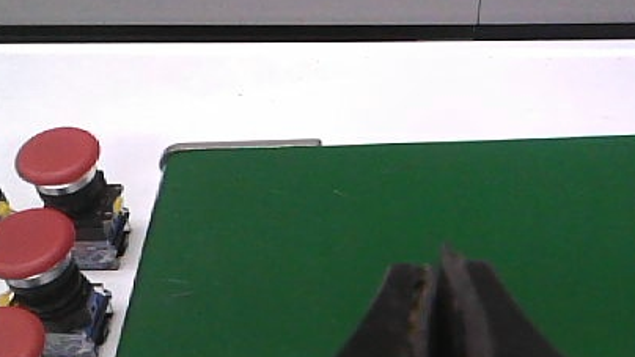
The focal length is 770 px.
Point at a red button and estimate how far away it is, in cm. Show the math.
Pixel: (57, 156)
Endpoints: (18, 156), (98, 156)
Size in the image = 98 − 18 = 80 px
Physical size ≈ 3.6 cm
Distance from the camera = focal length × physical size / size in the image = 770 × 3.6 / 80 = 34.6 cm
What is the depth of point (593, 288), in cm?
33.0
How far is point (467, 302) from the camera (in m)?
0.10
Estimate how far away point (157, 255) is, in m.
0.34
